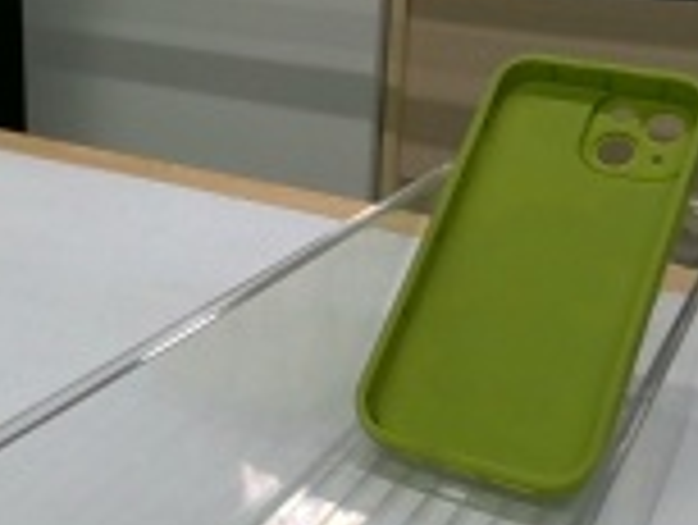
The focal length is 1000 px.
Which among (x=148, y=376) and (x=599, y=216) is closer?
(x=148, y=376)

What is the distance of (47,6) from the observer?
1835mm

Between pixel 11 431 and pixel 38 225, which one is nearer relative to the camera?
pixel 11 431

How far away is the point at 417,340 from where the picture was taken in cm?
31.4

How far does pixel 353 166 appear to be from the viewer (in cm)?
166.6

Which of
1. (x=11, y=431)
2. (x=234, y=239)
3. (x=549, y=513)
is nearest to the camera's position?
(x=11, y=431)

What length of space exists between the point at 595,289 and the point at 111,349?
0.570 feet

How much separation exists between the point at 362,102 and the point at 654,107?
50.96 inches

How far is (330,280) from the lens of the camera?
0.917 feet

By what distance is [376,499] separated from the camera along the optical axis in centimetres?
28.1

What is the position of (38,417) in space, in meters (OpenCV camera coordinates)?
(-0.056, 0.028, 0.177)

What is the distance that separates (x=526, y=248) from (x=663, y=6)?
1.18 metres

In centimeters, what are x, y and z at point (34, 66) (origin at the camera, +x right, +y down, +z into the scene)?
(-60.8, -37.7, 189.6)

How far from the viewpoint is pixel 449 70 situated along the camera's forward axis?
1.56 meters

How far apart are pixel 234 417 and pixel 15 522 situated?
7.6 cm

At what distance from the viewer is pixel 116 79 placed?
1819 millimetres

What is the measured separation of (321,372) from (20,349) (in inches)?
5.22

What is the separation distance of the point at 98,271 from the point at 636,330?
0.783ft

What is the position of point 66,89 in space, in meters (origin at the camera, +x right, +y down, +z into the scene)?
(-0.542, -0.330, 1.882)

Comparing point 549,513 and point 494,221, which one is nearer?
point 549,513

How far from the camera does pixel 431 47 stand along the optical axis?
5.127 ft

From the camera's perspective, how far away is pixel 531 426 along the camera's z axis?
0.29 metres

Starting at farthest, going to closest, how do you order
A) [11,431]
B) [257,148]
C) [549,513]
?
[257,148]
[549,513]
[11,431]
